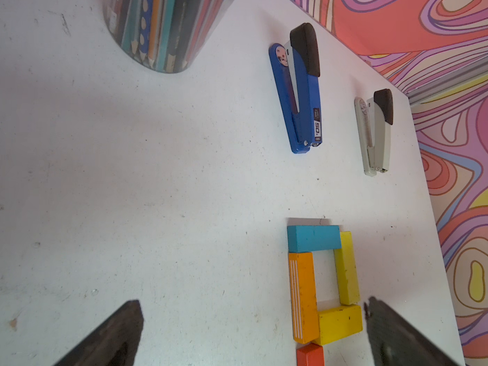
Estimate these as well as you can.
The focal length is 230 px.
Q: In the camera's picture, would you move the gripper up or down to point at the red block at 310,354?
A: Down
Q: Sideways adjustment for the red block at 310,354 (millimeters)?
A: 62 millimeters to the right
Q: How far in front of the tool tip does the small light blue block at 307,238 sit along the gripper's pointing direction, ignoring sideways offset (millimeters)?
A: 156 millimeters
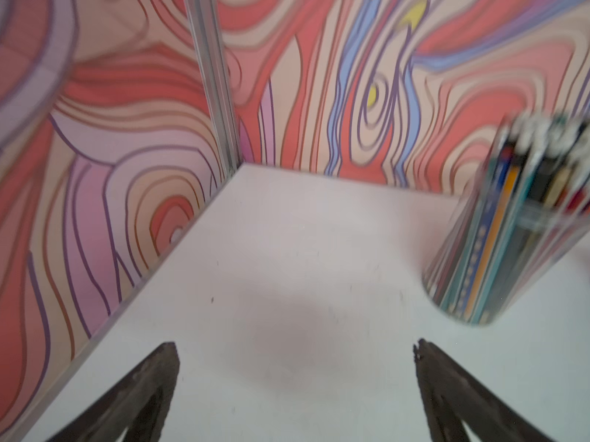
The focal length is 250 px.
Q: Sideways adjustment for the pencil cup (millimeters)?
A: 170 millimeters to the right
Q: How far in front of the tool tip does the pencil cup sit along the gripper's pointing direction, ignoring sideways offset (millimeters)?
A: 108 millimeters
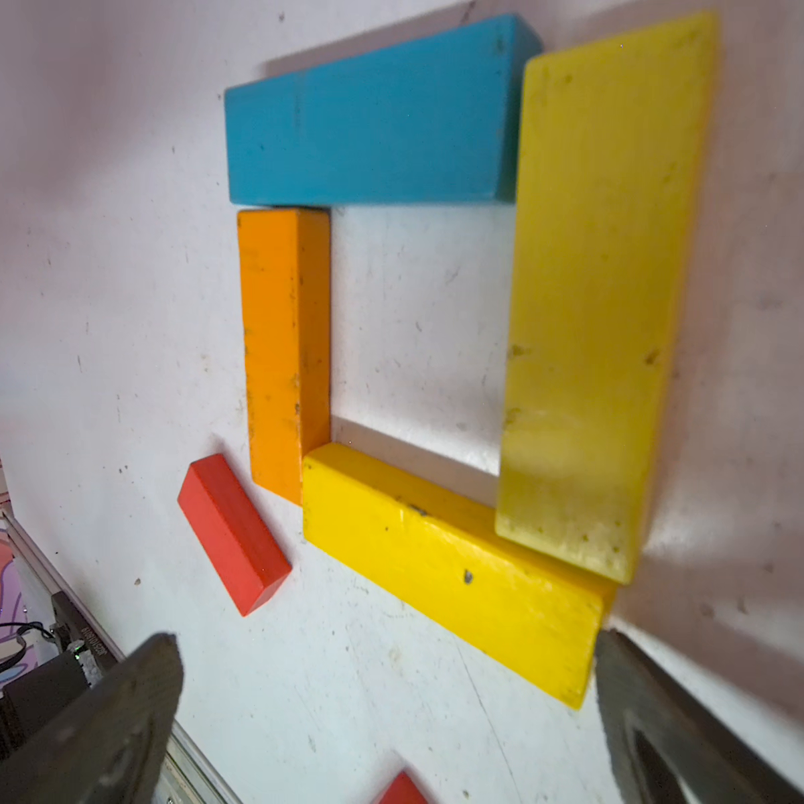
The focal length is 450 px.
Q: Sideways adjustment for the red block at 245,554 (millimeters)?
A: 62 millimeters to the left
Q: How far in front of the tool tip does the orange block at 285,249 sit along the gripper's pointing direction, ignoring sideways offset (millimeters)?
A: 75 millimeters
